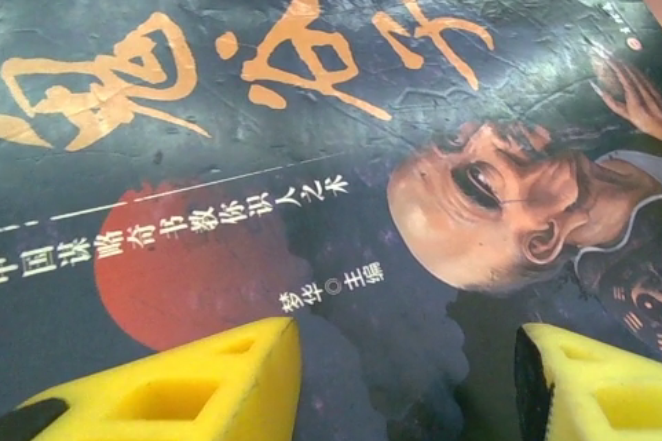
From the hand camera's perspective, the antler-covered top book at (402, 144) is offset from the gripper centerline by 1.8 centimetres up.
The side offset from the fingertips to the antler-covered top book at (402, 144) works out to 0.2 centimetres left.
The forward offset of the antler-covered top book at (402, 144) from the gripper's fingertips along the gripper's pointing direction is 4.7 centimetres.
